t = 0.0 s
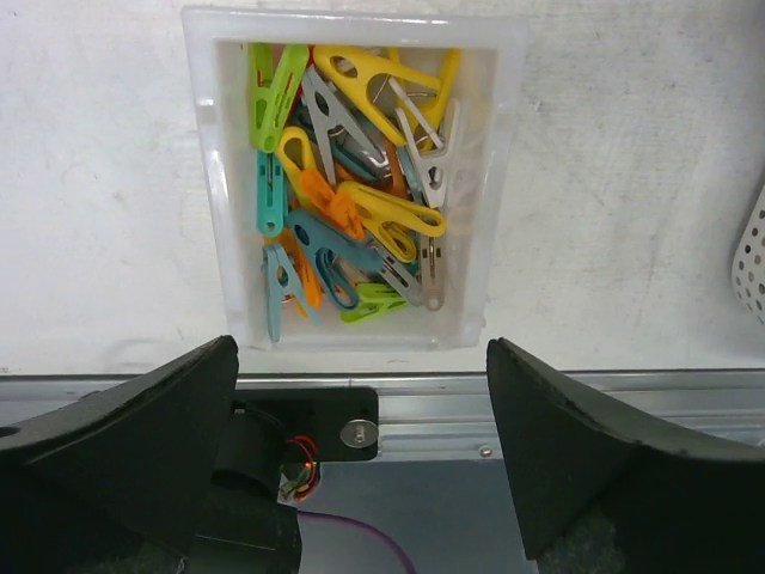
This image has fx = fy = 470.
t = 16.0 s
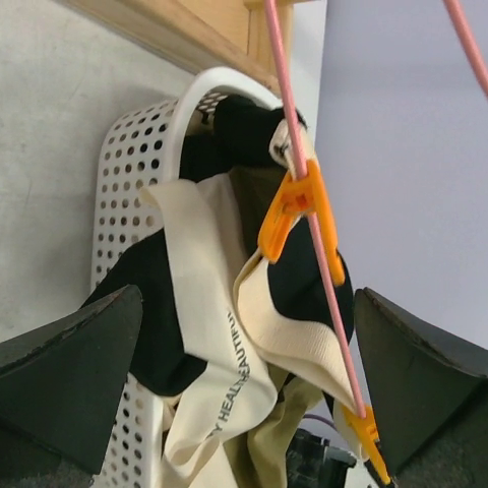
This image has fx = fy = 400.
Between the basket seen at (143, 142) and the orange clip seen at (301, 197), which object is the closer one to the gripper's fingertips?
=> The orange clip
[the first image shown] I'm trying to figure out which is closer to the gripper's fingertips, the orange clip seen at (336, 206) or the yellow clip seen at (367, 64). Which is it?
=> The orange clip
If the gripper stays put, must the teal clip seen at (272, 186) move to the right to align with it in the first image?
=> Yes
